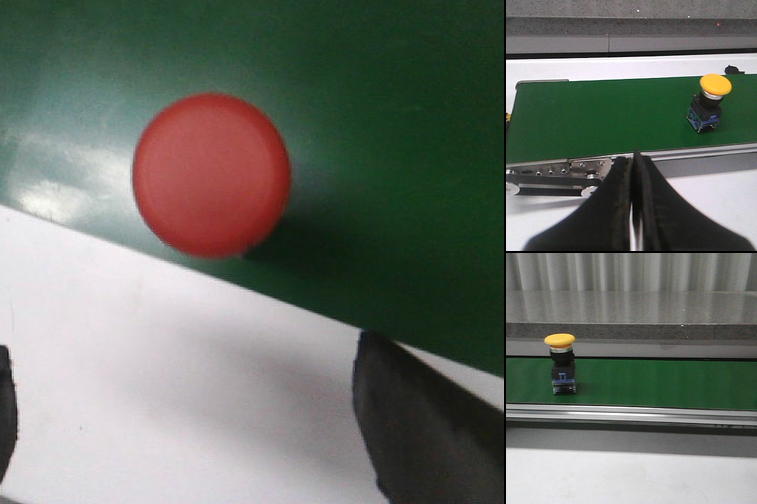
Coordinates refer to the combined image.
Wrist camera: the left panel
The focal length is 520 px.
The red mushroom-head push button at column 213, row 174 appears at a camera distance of 87 mm.
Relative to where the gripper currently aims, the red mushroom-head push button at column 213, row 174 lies 3 mm right and 50 mm up.
